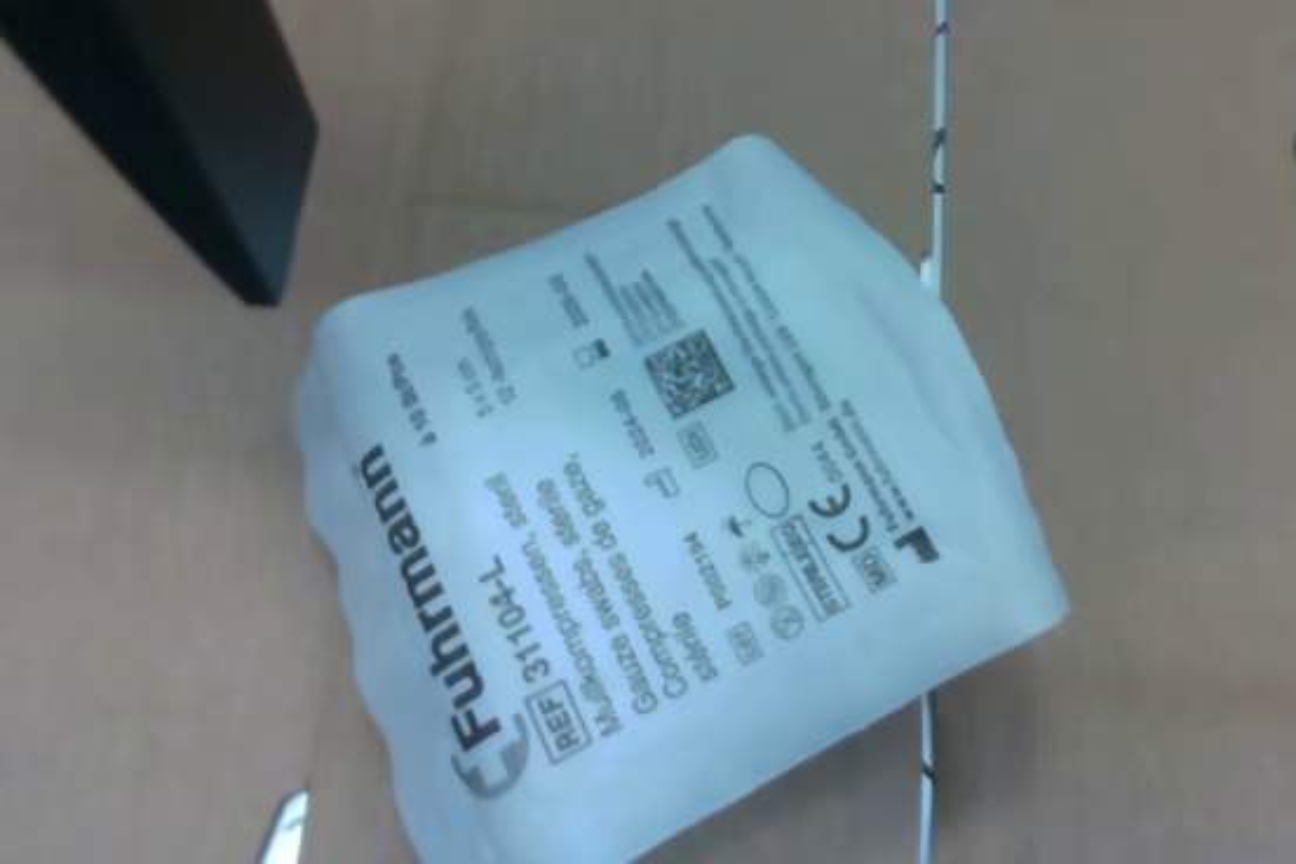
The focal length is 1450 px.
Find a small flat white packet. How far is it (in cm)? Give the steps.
Position in the image: (670, 538)
Opposite edges: (352, 636), (982, 378)
Apparent size = √((982 - 352)² + (636 - 378)²) = 681 px
Actual size ≈ 8.1 cm
Distance = focal length · actual size / apparent size = 1450 · 8.1 / 681 = 17.2 cm
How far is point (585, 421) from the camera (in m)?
0.168
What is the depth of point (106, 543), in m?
0.185
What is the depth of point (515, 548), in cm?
16.3
